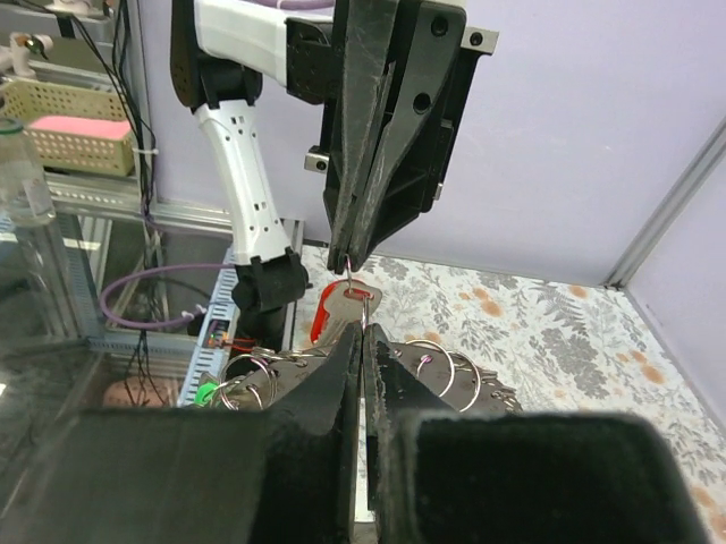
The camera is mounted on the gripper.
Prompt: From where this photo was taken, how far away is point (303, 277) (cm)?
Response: about 59.0 centimeters

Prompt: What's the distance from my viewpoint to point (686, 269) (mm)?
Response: about 849 millimeters

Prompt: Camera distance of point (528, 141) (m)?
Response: about 0.801 meters

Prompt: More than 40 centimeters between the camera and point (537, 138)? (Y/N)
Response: Y

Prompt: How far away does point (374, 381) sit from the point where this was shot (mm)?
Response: about 97 millimeters

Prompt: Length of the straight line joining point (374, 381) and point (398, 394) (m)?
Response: about 0.012 meters

